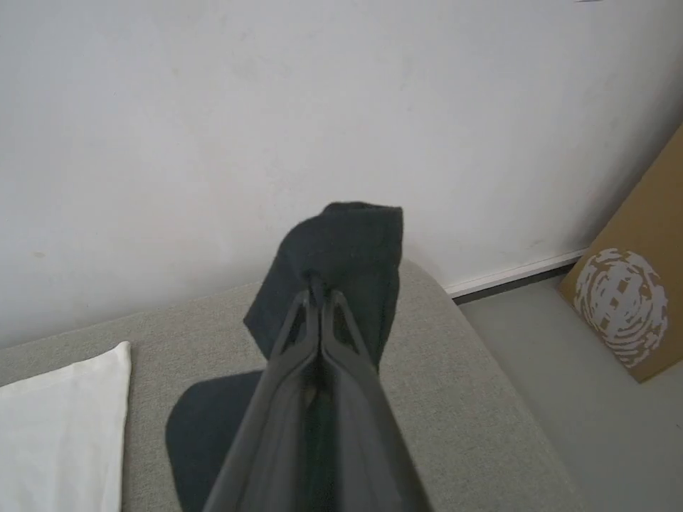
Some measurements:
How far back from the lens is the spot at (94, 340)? 0.357 metres
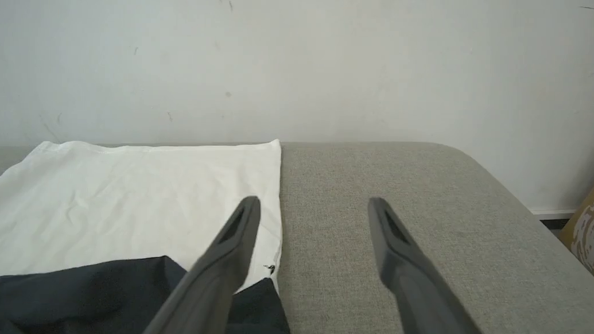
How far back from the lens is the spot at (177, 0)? 0.467 metres
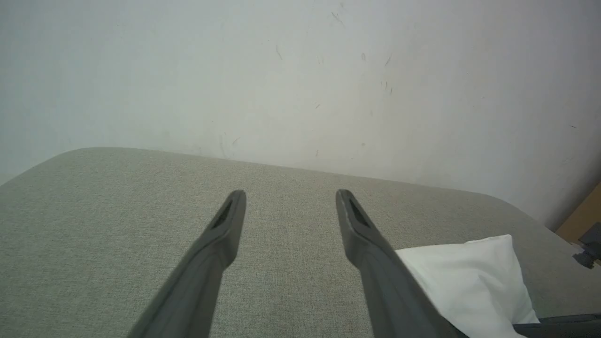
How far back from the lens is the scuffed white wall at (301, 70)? 0.553 metres
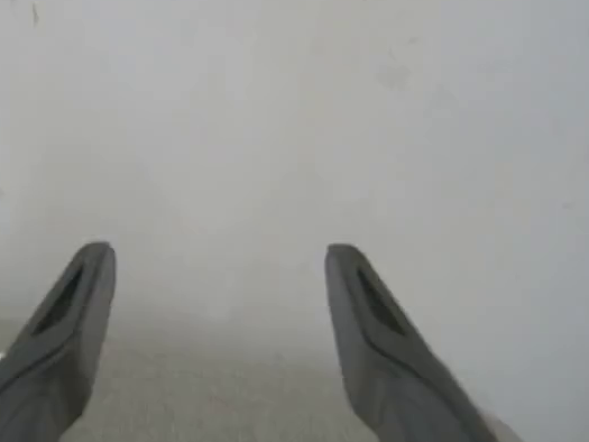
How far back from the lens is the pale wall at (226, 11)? 0.370 metres
